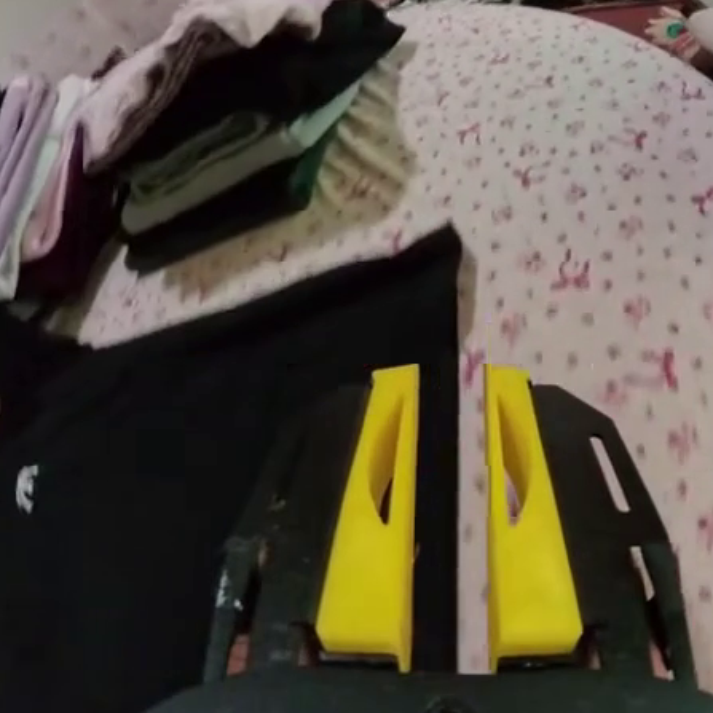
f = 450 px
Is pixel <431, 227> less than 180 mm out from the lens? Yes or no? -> no
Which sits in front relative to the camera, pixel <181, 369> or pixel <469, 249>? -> pixel <469, 249>
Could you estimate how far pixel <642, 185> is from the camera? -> about 246 mm
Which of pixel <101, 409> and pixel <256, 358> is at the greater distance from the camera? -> pixel <101, 409>
